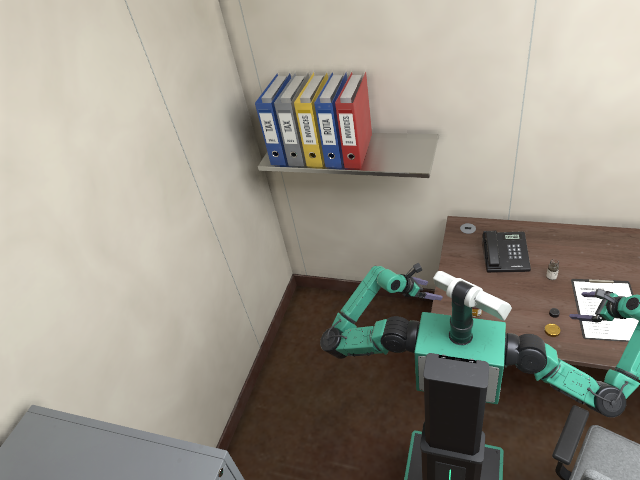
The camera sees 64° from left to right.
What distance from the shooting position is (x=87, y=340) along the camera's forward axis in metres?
1.647

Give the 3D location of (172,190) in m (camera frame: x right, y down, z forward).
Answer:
(-0.587, -0.197, 2.020)

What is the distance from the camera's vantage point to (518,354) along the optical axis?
1468 mm

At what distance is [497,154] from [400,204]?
574 millimetres

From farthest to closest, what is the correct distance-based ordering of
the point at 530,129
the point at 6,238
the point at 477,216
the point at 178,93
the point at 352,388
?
the point at 352,388 > the point at 477,216 > the point at 530,129 > the point at 178,93 > the point at 6,238

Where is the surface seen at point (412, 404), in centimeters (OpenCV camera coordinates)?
(48.8, 86.9, 267.9)

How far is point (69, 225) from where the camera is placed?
60.45 inches

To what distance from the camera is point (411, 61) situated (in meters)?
2.165

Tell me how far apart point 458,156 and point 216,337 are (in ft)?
4.765

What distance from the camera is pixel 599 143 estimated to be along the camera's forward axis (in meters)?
2.177

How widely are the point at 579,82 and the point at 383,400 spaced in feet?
5.858

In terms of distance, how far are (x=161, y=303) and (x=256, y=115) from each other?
1099 mm

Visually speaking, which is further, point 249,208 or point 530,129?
point 249,208

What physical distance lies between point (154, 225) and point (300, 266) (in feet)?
4.866

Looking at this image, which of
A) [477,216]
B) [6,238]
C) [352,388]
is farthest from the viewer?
[352,388]

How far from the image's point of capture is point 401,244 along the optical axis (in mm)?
2915

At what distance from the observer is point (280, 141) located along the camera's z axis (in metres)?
2.277

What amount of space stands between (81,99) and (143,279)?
677 millimetres

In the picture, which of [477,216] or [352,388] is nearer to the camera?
[477,216]

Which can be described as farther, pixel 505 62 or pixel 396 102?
pixel 396 102

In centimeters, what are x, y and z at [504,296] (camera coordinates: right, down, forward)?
(79.9, 24.5, 219.7)

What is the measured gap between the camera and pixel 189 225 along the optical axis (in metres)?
2.156

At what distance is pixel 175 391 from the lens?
2161 millimetres
